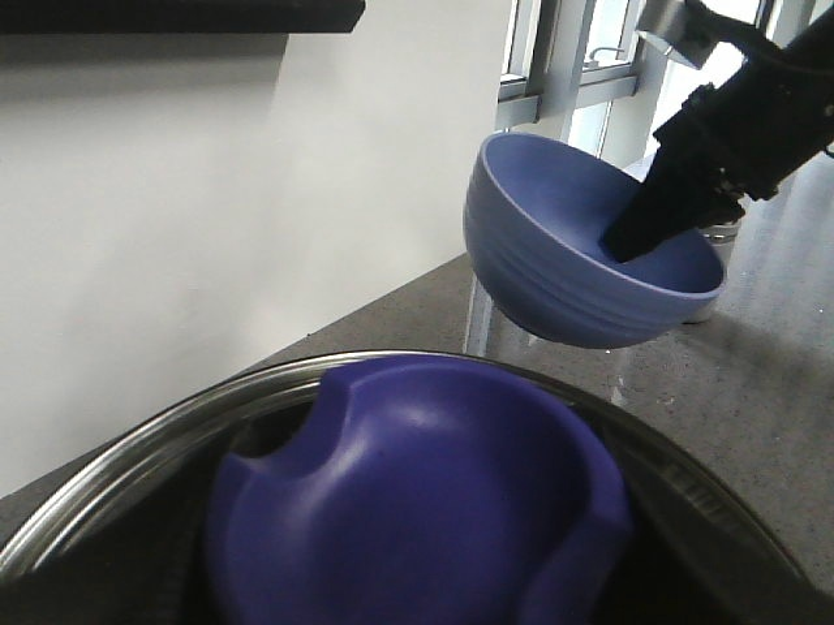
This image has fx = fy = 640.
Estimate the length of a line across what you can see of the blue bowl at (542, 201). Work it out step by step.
Real span ~ 12.7 cm
Edges: (467, 196), (695, 311)
Span in pixels = sqrt((695 - 467)**2 + (311 - 196)**2) = 255 px
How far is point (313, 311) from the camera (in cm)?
64.8
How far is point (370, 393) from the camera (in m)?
0.102
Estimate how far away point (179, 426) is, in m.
0.236
